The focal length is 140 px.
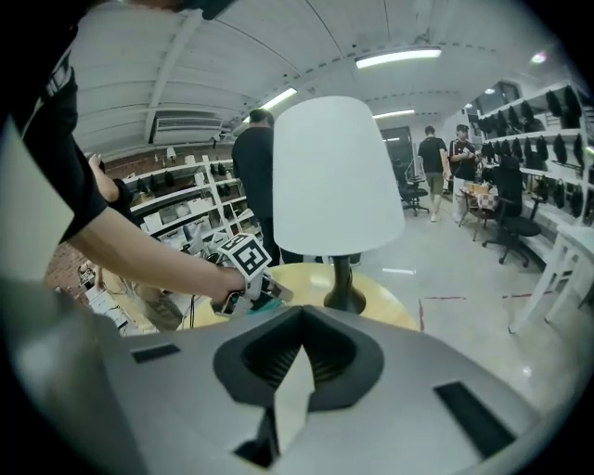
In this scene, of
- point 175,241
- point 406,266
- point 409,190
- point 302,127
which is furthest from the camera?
point 409,190

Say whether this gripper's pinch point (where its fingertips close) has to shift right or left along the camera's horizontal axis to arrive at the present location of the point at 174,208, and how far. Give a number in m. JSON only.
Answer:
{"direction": "left", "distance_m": 2.084}

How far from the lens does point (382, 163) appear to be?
13.2cm

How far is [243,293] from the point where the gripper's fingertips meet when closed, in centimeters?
17.0

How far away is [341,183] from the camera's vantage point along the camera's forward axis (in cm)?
13.1

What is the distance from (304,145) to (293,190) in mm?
51

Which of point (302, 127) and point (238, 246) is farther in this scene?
point (238, 246)

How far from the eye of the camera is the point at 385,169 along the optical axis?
13.4 centimetres

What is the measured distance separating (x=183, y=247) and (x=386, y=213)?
260.0 centimetres

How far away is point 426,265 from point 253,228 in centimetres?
328.9

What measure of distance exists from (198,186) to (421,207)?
15.119 ft

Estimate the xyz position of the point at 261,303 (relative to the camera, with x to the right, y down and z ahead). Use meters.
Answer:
(-0.096, 0.164, 0.314)

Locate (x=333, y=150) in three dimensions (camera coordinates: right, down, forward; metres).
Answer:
(0.033, -0.086, 0.126)

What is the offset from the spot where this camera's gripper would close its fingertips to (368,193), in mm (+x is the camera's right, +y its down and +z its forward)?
(75, -96, 24)

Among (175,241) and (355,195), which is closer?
(355,195)

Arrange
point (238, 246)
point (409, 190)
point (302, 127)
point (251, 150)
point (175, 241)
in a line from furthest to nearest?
point (409, 190)
point (175, 241)
point (251, 150)
point (238, 246)
point (302, 127)

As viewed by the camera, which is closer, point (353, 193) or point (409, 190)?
point (353, 193)

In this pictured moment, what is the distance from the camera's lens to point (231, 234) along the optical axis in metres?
2.742

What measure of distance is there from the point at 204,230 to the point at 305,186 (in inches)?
109.19

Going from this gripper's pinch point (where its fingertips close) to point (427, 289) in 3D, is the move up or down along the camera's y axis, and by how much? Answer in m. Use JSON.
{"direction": "down", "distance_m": 0.459}

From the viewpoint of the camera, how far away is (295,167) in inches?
5.78

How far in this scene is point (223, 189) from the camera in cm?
256.1

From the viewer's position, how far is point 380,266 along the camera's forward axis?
1.502 meters

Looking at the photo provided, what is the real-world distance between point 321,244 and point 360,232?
4.2 centimetres

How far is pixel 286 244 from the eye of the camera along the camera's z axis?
17.7cm

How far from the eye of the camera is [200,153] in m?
2.509

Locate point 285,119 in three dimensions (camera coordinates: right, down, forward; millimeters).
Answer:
(-19, -141, 139)
